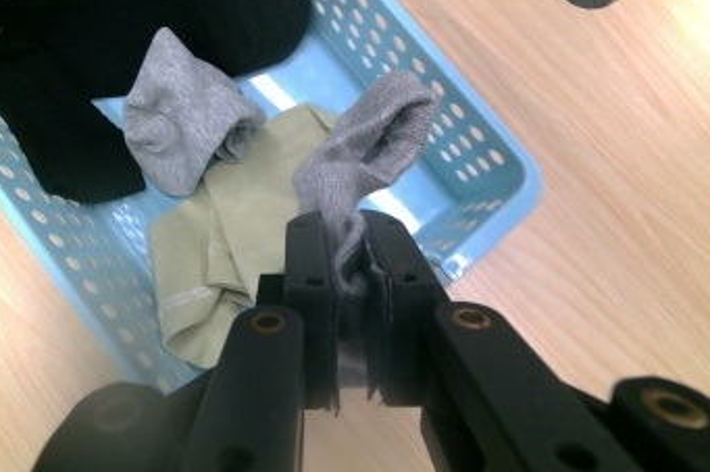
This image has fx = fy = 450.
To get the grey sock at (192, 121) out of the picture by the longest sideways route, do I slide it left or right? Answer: right
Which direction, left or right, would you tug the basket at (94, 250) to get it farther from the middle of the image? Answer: left
